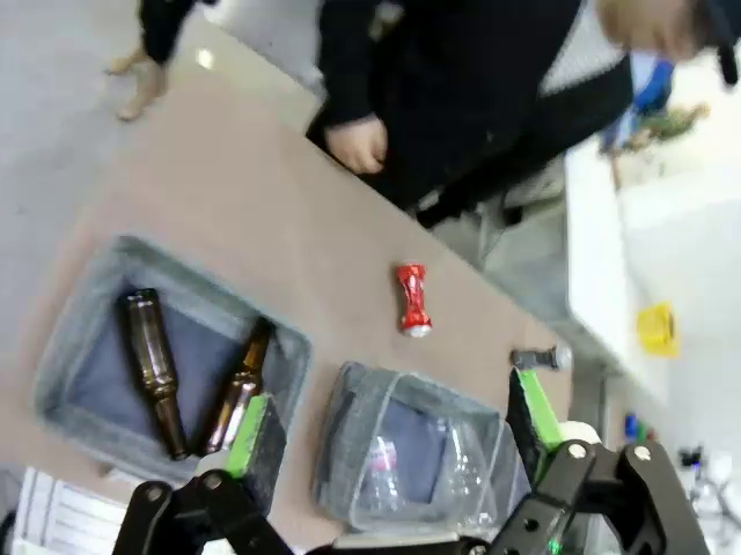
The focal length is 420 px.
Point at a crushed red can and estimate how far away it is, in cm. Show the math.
Location: (415, 320)
Opposite edges: (412, 263), (417, 336)
Apparent size = sqrt((417 - 412)**2 + (336 - 263)**2) = 73 px
Actual size ~ 12.3 cm
Depth = focal length * actual size / apparent size = 420 * 12.3 / 73 = 70.8 cm
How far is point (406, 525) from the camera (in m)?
0.540
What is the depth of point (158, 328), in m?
0.423
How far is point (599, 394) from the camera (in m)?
3.211
